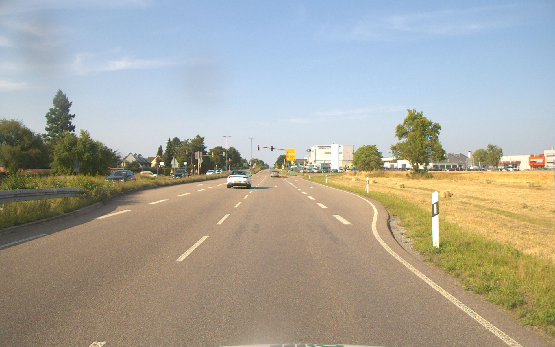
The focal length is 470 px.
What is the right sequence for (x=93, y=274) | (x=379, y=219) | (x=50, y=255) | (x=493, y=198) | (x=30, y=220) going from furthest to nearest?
(x=493, y=198), (x=379, y=219), (x=30, y=220), (x=50, y=255), (x=93, y=274)

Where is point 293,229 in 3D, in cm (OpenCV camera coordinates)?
(31, 147, 1221)

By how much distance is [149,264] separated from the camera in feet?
24.2

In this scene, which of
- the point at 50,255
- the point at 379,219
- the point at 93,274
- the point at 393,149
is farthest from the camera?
the point at 393,149

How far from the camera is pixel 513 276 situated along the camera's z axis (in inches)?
273

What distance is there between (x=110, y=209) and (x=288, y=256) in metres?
10.9

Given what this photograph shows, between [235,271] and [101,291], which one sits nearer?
[101,291]

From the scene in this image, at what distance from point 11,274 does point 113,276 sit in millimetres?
1451

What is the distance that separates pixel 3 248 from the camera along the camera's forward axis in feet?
28.3

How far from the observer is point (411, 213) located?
54.1 ft

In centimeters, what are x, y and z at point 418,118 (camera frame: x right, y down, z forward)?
(1902, -691, 6506)

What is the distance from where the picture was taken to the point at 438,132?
210 feet

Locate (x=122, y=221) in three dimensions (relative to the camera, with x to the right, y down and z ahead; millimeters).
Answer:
(-4555, 1383, 13332)

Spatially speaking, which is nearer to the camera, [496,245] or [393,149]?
[496,245]

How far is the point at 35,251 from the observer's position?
8.34 m

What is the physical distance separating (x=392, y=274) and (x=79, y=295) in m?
4.30

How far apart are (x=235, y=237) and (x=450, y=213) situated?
11926mm

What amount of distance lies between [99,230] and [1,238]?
2163 mm

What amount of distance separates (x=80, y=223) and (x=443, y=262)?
9.43 meters

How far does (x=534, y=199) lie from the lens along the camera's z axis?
2589cm

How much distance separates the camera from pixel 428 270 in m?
7.42

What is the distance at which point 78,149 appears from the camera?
7383 centimetres

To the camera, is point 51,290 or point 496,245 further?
point 496,245
